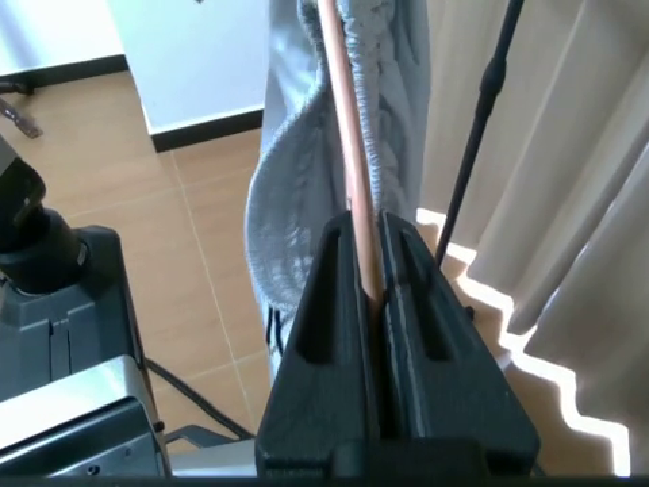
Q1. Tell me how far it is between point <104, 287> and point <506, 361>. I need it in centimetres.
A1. about 103.0cm

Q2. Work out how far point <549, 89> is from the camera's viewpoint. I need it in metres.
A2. about 0.875m

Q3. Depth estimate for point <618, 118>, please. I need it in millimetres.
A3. about 746mm

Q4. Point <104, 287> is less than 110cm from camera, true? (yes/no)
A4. yes

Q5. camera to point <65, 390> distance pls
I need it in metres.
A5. about 0.416m

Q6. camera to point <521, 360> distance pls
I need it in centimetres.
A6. about 115.0cm

